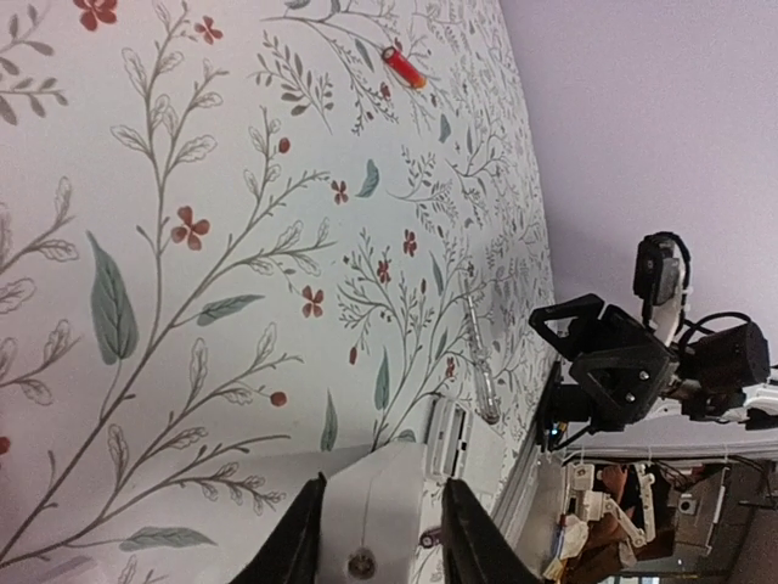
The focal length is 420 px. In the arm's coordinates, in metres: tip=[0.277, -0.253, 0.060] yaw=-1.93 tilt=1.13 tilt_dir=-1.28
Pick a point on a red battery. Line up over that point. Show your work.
Red battery: at (393, 57)
Spot straight below the gripper: (231, 454)
Error right in the picture ≈ 0.097 m
Error up in the picture ≈ 0.211 m
Picture right, in the arm's axes = (cos(yaw), sin(yaw)) = (cos(-1.93), sin(-1.93)) = (-0.352, -0.936)
Picture up, in the arm's axes = (-sin(yaw), cos(yaw)) = (0.936, -0.352)
Move = error right × picture right + error up × picture up = 0.097 × (-0.352, -0.936) + 0.211 × (0.936, -0.352) = (0.163, -0.165) m
Goal = tip + move = (0.277, -0.253) + (0.163, -0.165) = (0.440, -0.418) m
Distance to move = √(0.163² + (-0.165)²) = 0.232 m
Lined up before moving (within 0.02 m)? 0.232 ≥ 0.02, so no
